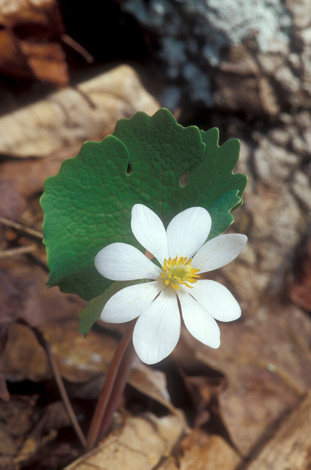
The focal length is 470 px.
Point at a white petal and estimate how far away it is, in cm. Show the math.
Location: (158, 329)
Endpoints: (146, 362), (171, 290)
Span in the image = √((171 − 146)² + (362 − 290)²) = 76 px
True span ≈ 1.9 cm
Distance = focal length × true span / span in the image = 470 × 1.9 / 76 = 11.8 cm
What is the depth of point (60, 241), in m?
0.136
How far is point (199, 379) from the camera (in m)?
0.205
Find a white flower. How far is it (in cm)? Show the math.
Location: (170, 281)
Endpoints: (151, 363), (187, 210)
Span in the image = √((187 − 151)² + (363 − 210)²) = 157 px
True span ≈ 4.1 cm
Distance = focal length × true span / span in the image = 470 × 4.1 / 157 = 12.3 cm
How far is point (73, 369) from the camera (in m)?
0.182
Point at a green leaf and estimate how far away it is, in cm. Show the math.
Location: (128, 183)
Endpoints: (45, 243), (236, 140)
Span in the image = √((236 − 45)² + (243 − 140)²) = 217 px
True span ≈ 6.4 cm
Distance = focal length × true span / span in the image = 470 × 6.4 / 217 = 13.9 cm
